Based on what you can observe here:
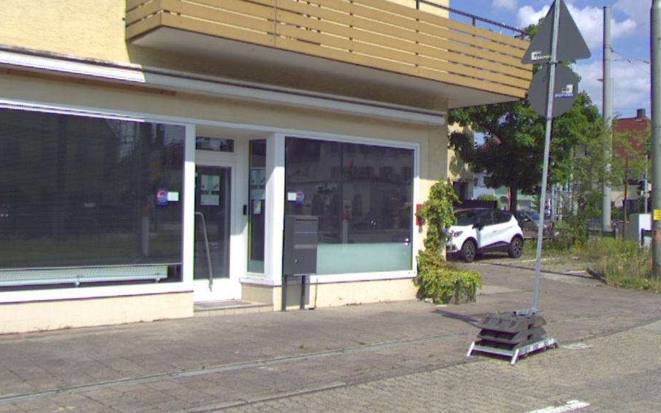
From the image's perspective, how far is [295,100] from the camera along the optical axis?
33.9 ft

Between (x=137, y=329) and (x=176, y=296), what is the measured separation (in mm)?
985

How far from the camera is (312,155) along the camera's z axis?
11.0 metres

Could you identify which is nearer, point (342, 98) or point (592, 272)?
point (342, 98)

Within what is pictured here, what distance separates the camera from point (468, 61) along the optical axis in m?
11.6

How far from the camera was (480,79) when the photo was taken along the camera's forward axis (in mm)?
11749

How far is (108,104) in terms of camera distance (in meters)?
8.89

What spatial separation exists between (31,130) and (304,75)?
13.4ft

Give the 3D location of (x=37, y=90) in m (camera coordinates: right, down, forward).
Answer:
(-3.38, -1.28, 8.37)

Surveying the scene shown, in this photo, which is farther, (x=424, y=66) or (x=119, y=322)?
(x=424, y=66)

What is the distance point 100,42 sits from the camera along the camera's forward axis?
29.0 feet

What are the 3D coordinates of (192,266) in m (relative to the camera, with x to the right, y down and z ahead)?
(-1.98, 0.84, 10.42)

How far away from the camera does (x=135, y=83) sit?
911 cm

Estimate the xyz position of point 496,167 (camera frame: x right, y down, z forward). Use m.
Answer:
(6.33, -1.43, 27.15)

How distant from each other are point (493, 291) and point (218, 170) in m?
5.95

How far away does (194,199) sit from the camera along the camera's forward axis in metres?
9.65

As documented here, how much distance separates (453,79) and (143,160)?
4985 millimetres

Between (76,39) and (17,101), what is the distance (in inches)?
40.6

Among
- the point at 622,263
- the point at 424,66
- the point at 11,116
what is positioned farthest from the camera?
the point at 622,263

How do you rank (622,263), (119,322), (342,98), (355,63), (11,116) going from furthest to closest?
1. (622,263)
2. (342,98)
3. (355,63)
4. (119,322)
5. (11,116)

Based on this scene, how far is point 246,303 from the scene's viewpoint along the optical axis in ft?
33.8

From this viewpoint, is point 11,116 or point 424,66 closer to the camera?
point 11,116

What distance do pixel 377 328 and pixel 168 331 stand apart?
2.54 meters
